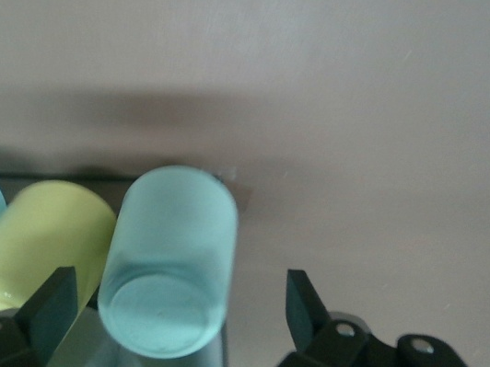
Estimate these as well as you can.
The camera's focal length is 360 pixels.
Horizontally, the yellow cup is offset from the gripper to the left.
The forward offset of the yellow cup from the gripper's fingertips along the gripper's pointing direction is 4 cm.
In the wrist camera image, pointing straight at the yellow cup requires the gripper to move up.
